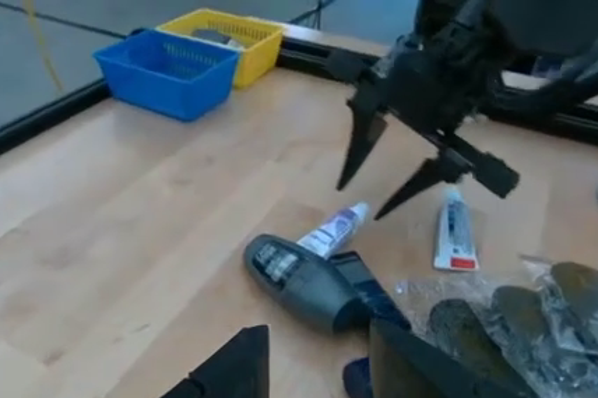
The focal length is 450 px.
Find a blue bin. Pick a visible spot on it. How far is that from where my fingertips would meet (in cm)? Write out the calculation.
Where the fingertips would meet: at (316, 335), depth ≈ 11.0 cm
Blue bin: at (154, 83), depth ≈ 52.3 cm
Forward = object depth - fingertip depth = 52.3 - 11.0 = 41.3 cm
Right of the fingertips ≈ -15.0 cm
Down from the fingertips ≈ -22.0 cm
Straight-line distance = √(forward² + right² + down²) = √(41.3² + (-15.0)² + (-22.0)²) = 49.1 cm
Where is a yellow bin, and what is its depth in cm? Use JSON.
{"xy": [253, 32], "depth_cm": 66.1}
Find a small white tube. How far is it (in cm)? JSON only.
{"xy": [324, 239], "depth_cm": 37.7}
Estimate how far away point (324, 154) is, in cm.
50.5
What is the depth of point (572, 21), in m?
0.247
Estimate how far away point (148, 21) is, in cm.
332.8
